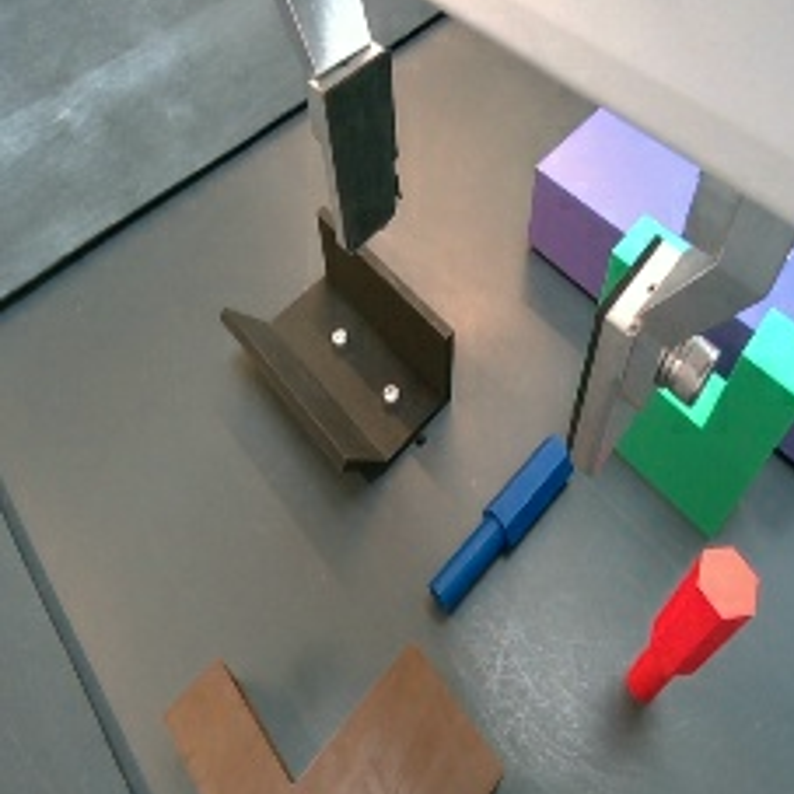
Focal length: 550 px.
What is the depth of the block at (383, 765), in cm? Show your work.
Physical size: about 12.9 cm
Edges: (195, 779), (495, 757)
Size in the image = sqrt((495 - 195)^2 + (779 - 757)^2) = 301 px
Distance = focal length * physical size / size in the image = 550 * 12.9 / 301 = 23.6 cm
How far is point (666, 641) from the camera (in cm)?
22.4
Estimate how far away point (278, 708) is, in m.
0.273
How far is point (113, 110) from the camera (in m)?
0.414
